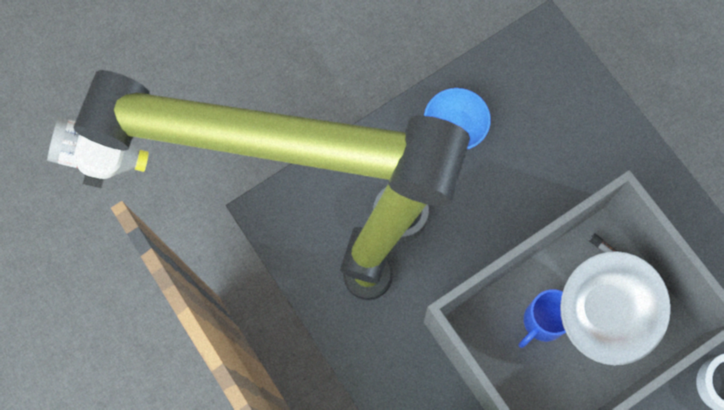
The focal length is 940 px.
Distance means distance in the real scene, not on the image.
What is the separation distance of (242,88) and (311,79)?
17.8 cm

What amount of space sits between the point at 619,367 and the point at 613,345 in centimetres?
8.9

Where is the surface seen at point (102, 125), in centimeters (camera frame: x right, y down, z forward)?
(-29.0, -8.8, 105.4)

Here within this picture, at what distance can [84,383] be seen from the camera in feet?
7.393

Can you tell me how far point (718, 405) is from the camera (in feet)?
5.123

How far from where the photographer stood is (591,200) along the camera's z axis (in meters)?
1.529

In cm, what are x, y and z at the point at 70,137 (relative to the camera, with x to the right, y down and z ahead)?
(-41.0, -9.4, 132.9)

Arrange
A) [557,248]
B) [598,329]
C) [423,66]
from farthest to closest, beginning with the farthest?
1. [423,66]
2. [557,248]
3. [598,329]

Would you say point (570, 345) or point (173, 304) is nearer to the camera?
point (173, 304)

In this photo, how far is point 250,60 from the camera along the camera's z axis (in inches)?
96.95

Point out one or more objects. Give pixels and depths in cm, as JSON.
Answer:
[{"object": "mug", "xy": [544, 318], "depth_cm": 164.3}, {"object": "battery", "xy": [602, 244], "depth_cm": 166.1}]

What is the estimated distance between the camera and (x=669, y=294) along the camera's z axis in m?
1.653

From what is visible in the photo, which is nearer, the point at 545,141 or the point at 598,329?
the point at 598,329

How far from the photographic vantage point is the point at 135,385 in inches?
88.56

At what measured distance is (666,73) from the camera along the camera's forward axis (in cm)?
242.4

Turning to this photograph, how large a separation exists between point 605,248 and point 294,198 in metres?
0.561

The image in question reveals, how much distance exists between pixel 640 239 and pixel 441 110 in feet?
1.391

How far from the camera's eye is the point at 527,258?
5.396ft
